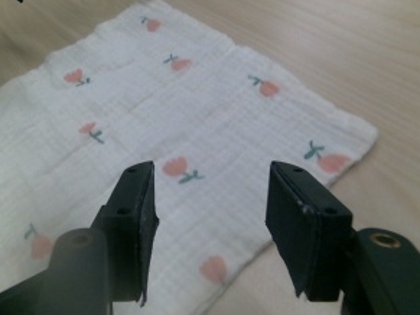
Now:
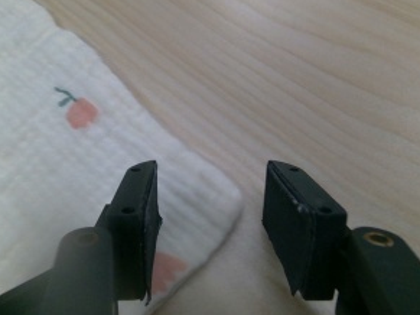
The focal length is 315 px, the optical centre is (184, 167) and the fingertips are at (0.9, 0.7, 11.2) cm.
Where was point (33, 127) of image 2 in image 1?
[239, 96]
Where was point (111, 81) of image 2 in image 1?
[284, 72]
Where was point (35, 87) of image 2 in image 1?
[234, 75]
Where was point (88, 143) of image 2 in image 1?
[275, 104]
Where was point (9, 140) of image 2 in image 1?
[224, 102]
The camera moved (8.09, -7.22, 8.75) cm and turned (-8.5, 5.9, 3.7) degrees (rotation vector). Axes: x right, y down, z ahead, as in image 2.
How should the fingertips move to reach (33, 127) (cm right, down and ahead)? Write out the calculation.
Same point in image 1: (239, 96)
Lens distortion: small
Without the rotation = (239, 96) rotated by (8.5, -5.9, -3.7) degrees = (201, 43)
Shift in x = 201 − 33 = 168 px
Pixels from centre = 201 − 184 = 17 px
Depth = (focal length × move right − pixels from centre × move ahead) / shift = (315 × 8.09 − 17 × 8.75) / 168 = (2548.35 − 148.75) / 168 = 2399.6 / 168 = 14.3 cm
Right of the camera = (x − centre x) × depth / focal length = (33 − 184) × 14.3 / 315 = -6.9 cm
Down from the camera = (y − centre y) × depth / focal length = (127 − 167) × 14.3 / 315 = -1.8 cm
Offset = (right, down, depth) − fingertips = (-6.9, -1.8, 14.3) − (0.9, 0.7, 11.2) = (-7.8, -2.5, 3.1) cm
Between the fingers? no
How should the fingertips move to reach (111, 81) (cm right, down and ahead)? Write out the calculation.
Same point in image 1: (284, 72)
Lens distortion: small
Without the rotation = (284, 72) rotated by (8.5, -5.9, -3.7) degrees = (246, 16)
Shift in x = 246 − 111 = 135 px
Pixels from centre = 246 − 184 = 62 px
Depth = (focal length × move right − pixels from centre × move ahead) / shift = (315 × 8.09 − 62 × 8.75) / 135 = (2548.35 − 542.5) / 135 = 2005.85 / 135 = 14.9 cm
Right of the camera = (x − centre x) × depth / focal length = (111 − 184) × 14.9 / 315 = -3.5 cm
Down from the camera = (y − centre y) × depth / focal length = (81 − 167) × 14.9 / 315 = -4.1 cm
Offset = (right, down, depth) − fingertips = (-3.5, -4.1, 14.9) − (0.9, 0.7, 11.2) = (-4.4, -4.8, 3.7) cm
Between the fingers? no
